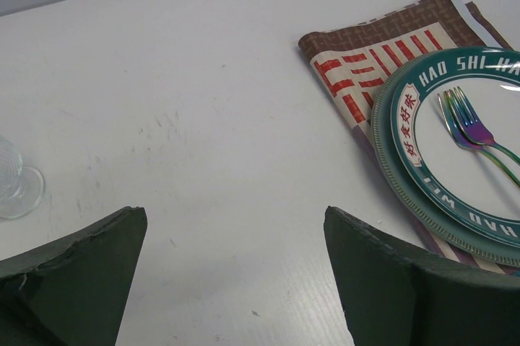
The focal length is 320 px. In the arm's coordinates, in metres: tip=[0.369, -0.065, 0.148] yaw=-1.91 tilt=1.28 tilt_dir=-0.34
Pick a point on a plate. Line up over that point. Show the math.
Plate: at (464, 183)
Spot straight below the gripper: (236, 256)
Offset right in the image ≈ 0.197 m
Offset up in the image ≈ 0.058 m
Image right, in the arm's axes = (cos(yaw), sin(yaw)) = (cos(-1.91), sin(-1.91)) = (-0.333, -0.943)
Image up, in the arm's axes = (-sin(yaw), cos(yaw)) = (0.943, -0.333)
Move = offset right * image right + offset up * image up = 0.197 * (-0.333, -0.943) + 0.058 * (0.943, -0.333) = (-0.011, -0.205) m
New position = tip + move = (0.369, -0.065) + (-0.011, -0.205) = (0.358, -0.270) m
Distance to move = sqrt((-0.011)^2 + (-0.205)^2) = 0.205 m
Lined up before the move (within 0.02 m)? 0.205 >= 0.02, so no
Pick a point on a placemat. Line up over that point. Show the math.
Placemat: at (357, 53)
Spot straight below the gripper: (236, 256)
Offset right in the image ≈ 0.133 m
Offset up in the image ≈ 0.215 m
Image right, in the arm's axes = (cos(yaw), sin(yaw)) = (cos(-1.91), sin(-1.91)) = (-0.333, -0.943)
Image up, in the arm's axes = (-sin(yaw), cos(yaw)) = (0.943, -0.333)
Move = offset right * image right + offset up * image up = 0.133 * (-0.333, -0.943) + 0.215 * (0.943, -0.333) = (0.158, -0.197) m
New position = tip + move = (0.369, -0.065) + (0.158, -0.197) = (0.527, -0.262) m
Distance to move = sqrt(0.158^2 + (-0.197)^2) = 0.253 m
Lined up before the move (within 0.02 m)? 0.253 >= 0.02, so no
